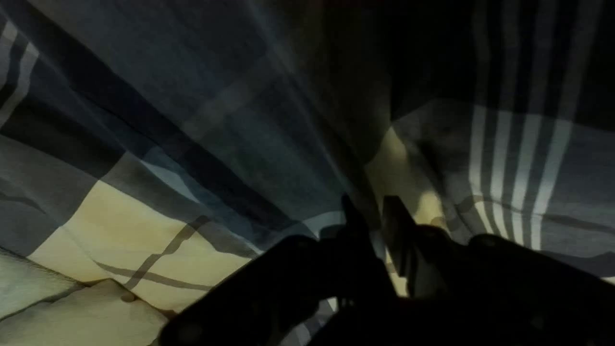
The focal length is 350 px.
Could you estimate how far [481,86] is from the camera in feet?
0.475

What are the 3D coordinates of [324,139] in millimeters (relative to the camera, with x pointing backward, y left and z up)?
(-140, -6, 14)

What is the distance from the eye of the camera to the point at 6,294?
305mm

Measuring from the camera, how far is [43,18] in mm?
119

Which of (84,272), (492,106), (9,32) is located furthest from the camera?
(84,272)

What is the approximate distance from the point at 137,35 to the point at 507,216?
206 mm

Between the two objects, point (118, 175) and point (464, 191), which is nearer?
point (464, 191)

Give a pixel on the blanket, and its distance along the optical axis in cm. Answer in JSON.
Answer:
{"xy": [106, 216], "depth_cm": 26.0}

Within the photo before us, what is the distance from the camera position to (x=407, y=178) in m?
0.184

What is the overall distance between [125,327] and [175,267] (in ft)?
0.259

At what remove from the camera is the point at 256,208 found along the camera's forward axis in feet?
0.599

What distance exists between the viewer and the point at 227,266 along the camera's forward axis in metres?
0.324

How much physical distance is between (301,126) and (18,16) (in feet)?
0.336

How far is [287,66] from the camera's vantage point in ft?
0.397

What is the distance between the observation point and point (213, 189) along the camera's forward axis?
174 millimetres

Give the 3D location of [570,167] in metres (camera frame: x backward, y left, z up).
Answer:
(-0.146, -0.108, 0.003)

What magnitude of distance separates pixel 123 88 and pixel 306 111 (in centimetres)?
7.2

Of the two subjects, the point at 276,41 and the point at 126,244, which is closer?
the point at 276,41
